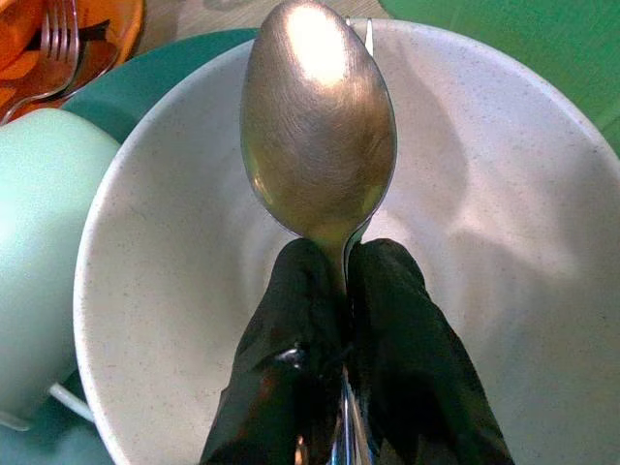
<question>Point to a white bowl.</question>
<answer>(504, 242)</answer>
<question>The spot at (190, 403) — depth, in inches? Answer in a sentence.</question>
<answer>The z-distance from the camera to the spot at (190, 403) is 4.6 in.</answer>
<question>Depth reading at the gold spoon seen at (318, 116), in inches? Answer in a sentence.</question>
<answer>The distance between the lens and the gold spoon seen at (318, 116) is 3.6 in.</answer>
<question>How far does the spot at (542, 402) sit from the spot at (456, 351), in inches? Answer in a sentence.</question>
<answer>From the spot at (456, 351) to the spot at (542, 402) it is 2.6 in.</answer>
